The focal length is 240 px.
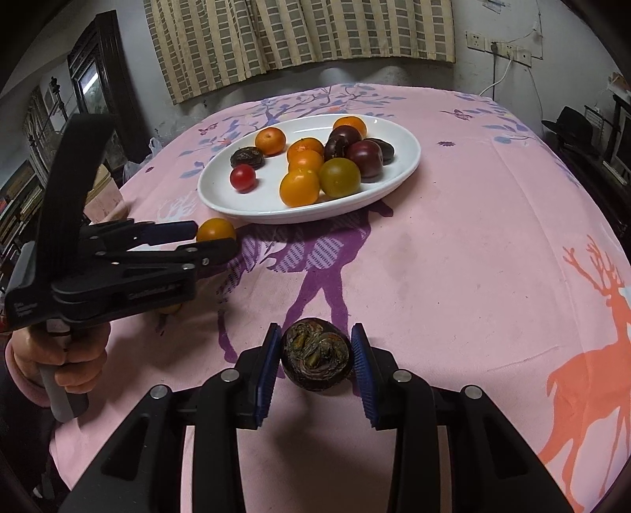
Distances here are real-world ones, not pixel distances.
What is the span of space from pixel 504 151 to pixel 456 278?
0.255 metres

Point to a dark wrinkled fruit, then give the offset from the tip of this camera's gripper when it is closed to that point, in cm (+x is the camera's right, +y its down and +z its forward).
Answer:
(316, 360), offset (-0.1, 0.4, -2.5)

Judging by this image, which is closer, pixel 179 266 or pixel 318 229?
pixel 179 266

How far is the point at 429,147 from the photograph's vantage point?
0.891 ft

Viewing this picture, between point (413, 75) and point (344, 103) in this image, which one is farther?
point (413, 75)

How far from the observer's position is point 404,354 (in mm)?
128

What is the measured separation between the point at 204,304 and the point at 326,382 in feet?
0.403

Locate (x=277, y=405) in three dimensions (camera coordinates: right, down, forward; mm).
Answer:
(-22, 77, 121)

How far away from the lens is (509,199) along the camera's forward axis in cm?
18.3

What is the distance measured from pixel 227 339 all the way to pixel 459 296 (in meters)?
0.160

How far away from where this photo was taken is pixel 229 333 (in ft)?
0.520

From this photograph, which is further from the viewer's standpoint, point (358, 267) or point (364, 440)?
point (358, 267)

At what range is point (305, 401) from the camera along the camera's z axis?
121 millimetres

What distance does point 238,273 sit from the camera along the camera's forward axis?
0.193m

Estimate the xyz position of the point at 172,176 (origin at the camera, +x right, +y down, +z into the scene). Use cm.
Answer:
(-27.2, -17.5, 37.5)

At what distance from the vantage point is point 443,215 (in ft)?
0.620

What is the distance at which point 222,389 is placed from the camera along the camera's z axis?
6.8 centimetres

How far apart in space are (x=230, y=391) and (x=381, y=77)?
3.890 feet
